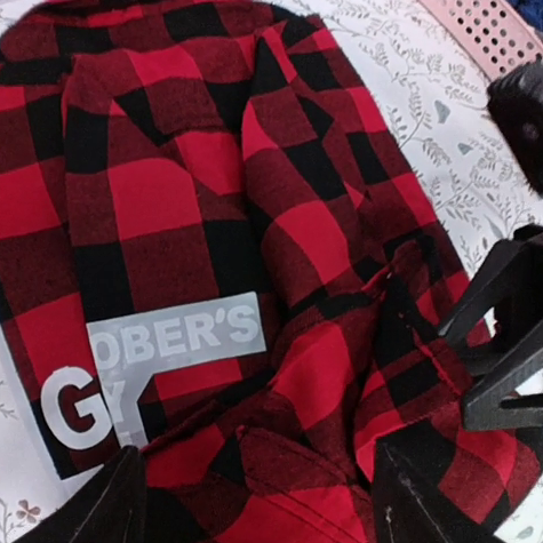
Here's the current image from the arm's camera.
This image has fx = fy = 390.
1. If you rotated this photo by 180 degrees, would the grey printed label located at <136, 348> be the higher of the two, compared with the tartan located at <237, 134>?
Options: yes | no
yes
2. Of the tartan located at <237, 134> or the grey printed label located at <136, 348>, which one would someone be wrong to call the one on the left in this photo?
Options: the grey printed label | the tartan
the tartan
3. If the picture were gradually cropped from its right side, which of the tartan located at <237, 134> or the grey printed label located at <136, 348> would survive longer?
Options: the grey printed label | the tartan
the grey printed label
